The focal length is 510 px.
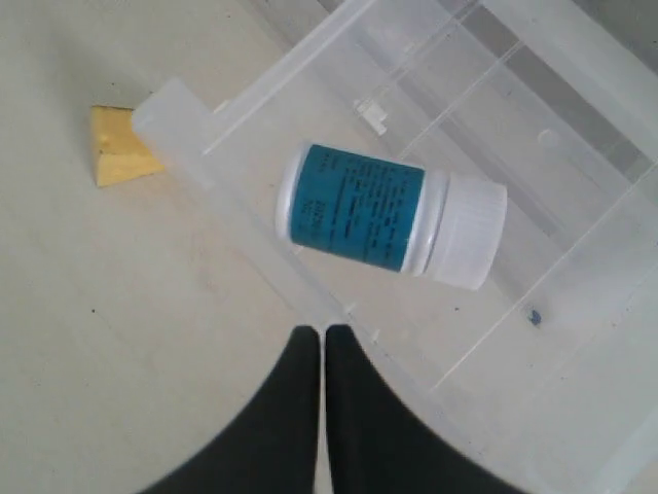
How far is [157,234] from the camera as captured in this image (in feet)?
1.120

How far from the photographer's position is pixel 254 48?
15.43 inches

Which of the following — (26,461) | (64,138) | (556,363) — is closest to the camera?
(26,461)

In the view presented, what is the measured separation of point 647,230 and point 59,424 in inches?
13.07

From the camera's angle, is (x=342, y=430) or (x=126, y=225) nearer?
(x=342, y=430)

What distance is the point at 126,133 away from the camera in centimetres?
32.4

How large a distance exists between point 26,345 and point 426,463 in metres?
0.322

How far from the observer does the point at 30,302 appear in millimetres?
324

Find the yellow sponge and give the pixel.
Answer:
(118,144)

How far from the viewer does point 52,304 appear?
324 mm

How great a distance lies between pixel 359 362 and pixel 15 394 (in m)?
0.294

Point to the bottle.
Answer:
(391, 213)

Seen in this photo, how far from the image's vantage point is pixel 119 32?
391mm

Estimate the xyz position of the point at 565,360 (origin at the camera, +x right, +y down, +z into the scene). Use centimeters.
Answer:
(15.3, 8.7, 32.7)

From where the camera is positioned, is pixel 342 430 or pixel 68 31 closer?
pixel 342 430

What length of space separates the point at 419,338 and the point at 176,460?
0.164 meters

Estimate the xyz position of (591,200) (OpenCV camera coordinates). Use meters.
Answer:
(0.138, -0.013, 0.267)

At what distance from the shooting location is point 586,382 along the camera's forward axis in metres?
0.323

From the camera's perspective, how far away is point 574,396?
1.051 feet
